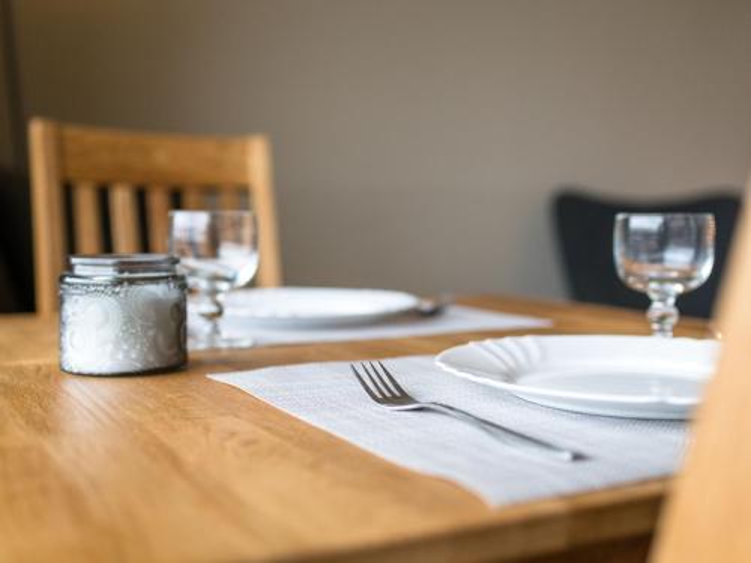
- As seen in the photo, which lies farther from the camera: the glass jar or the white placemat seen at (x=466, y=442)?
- the glass jar
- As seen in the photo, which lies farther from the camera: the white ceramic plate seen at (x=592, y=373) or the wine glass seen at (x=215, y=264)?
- the wine glass
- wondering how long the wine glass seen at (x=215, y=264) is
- 12.4 cm
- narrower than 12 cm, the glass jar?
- yep
